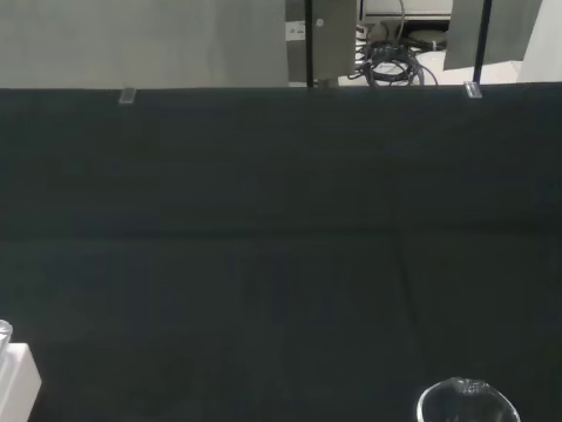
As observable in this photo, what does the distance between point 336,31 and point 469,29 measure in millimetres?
420

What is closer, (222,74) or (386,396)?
(386,396)

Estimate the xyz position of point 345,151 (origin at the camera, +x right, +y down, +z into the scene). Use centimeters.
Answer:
(8.3, -7.7, 91.5)

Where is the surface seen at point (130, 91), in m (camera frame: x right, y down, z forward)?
(-0.213, -0.171, 1.042)

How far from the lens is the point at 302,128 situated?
3.149 ft

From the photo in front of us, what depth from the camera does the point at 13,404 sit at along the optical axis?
1.892 feet

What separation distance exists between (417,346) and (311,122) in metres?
0.411

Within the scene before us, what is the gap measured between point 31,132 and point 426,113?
1.726ft

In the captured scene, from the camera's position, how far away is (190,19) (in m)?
1.641

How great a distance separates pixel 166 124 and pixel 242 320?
15.07 inches

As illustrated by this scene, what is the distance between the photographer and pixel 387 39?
2.452m

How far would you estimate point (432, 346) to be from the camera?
65.0 cm

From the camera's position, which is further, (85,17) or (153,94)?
(85,17)

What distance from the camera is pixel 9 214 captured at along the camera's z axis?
814 millimetres

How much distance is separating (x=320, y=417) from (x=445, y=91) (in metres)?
0.603

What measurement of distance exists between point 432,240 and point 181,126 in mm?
382

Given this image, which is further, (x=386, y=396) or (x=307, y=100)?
(x=307, y=100)

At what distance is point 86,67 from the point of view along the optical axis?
1.670m

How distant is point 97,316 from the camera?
0.686 meters

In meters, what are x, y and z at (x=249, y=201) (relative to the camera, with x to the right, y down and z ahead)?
(-0.037, -0.011, 0.830)

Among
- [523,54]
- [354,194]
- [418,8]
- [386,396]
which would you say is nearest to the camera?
[386,396]

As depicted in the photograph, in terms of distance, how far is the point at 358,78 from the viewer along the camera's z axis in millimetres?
2260

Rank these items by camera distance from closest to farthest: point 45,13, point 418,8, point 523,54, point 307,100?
1. point 307,100
2. point 45,13
3. point 523,54
4. point 418,8
